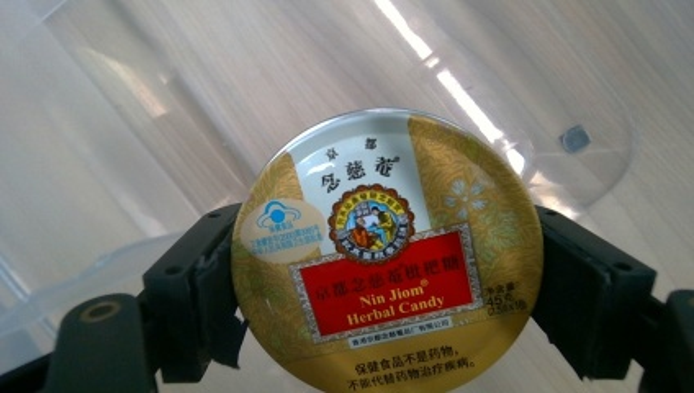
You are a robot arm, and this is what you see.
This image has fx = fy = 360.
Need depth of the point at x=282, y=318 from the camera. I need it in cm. About 7.2 centimeters.
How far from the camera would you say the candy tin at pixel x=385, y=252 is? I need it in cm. About 6.8 centimeters.
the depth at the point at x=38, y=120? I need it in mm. About 157 millimeters.
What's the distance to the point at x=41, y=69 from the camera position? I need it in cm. About 15.6 centimeters.
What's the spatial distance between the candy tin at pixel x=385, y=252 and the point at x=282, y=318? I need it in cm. About 2.5 centimeters.
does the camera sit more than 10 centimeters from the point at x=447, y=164 No.
